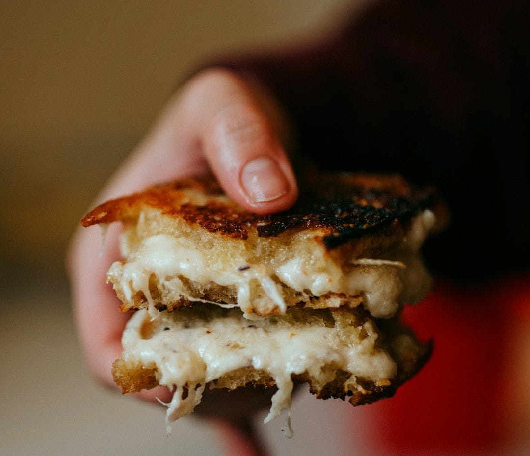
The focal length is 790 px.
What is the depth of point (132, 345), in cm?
22.1
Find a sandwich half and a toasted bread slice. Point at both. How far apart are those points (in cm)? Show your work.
Sandwich half: at (270, 290), depth ≈ 20.7 cm
Toasted bread slice: at (273, 248), depth ≈ 21.5 cm
Gap in the image plane ≈ 1.1 cm
Depth gap = 21.5 − 20.7 = 0.8 cm
Total distance = √(gap in the image plane² + depth gap²) = √(1.1² + 0.8²) = 1.4 cm
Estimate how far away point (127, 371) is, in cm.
21.6
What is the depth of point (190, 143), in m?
0.321
